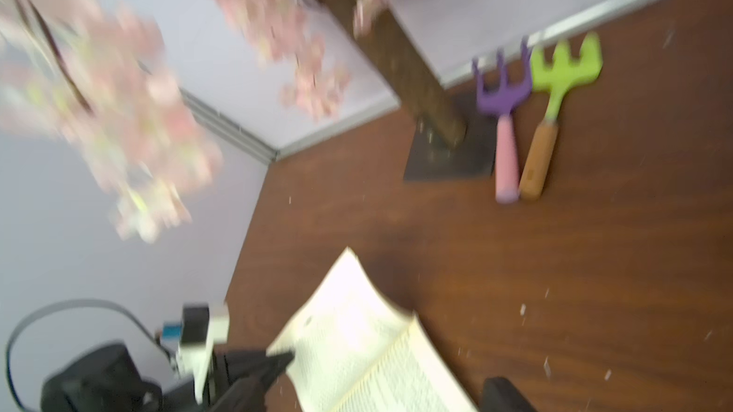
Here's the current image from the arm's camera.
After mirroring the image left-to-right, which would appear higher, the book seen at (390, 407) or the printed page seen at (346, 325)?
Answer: the printed page
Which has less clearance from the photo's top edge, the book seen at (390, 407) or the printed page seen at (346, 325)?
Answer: the printed page
